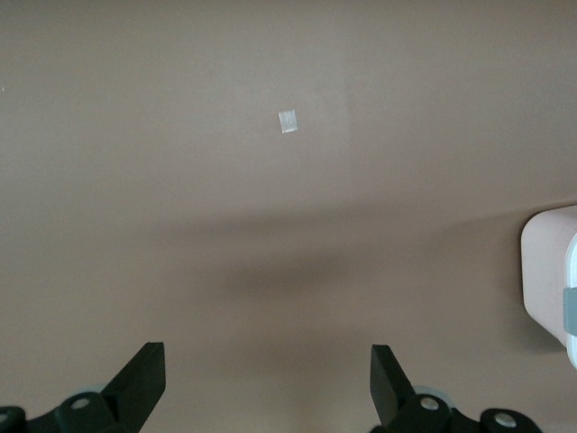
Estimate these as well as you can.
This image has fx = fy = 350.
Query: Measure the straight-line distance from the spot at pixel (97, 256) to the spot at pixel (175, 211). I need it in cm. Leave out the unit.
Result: 15.1
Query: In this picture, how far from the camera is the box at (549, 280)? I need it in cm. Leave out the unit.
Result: 50.0
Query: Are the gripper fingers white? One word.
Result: Black.
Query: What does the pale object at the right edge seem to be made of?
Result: It seems to be made of smooth plastic.
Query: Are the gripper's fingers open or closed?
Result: The fingers are open, with a wide gap between them.
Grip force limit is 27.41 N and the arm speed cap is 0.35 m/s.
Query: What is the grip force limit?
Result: 27.41 N
